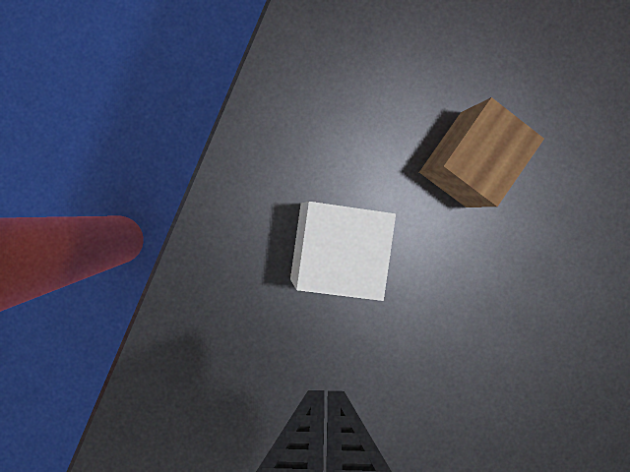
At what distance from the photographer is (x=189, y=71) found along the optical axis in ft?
3.303

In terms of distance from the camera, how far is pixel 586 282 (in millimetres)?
267

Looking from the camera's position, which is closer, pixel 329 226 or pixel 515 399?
pixel 329 226

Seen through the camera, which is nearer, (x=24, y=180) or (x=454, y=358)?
(x=454, y=358)

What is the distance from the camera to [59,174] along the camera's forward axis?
98.7 cm

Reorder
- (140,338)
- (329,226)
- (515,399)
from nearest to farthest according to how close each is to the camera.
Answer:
(329,226)
(140,338)
(515,399)

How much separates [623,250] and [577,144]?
0.059 metres

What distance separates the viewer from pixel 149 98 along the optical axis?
1.000 m

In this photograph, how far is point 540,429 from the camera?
10.52 inches

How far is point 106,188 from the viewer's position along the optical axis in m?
0.998

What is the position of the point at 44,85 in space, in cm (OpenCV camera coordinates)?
(-49.4, -27.6, 97.8)

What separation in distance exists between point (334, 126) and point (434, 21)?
6.9 centimetres

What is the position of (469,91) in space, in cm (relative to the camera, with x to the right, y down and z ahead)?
(7.4, -6.9, 25.6)

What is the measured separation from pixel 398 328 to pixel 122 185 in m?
0.857

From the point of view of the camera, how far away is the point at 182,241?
243 mm

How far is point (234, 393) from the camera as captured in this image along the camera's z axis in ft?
0.815

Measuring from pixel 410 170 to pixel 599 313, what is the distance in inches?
4.76
